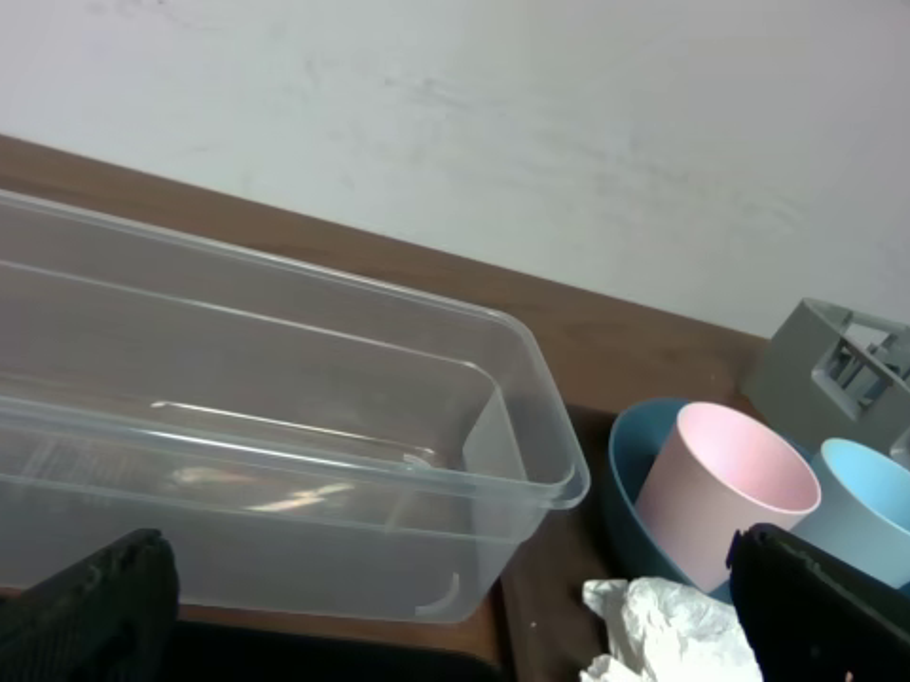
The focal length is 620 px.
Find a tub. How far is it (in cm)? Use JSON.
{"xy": [179, 455], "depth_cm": 18.9}
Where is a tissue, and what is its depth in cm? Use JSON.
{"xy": [673, 635], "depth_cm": 26.2}
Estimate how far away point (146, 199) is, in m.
0.503
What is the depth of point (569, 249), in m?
0.630
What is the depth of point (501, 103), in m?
0.542
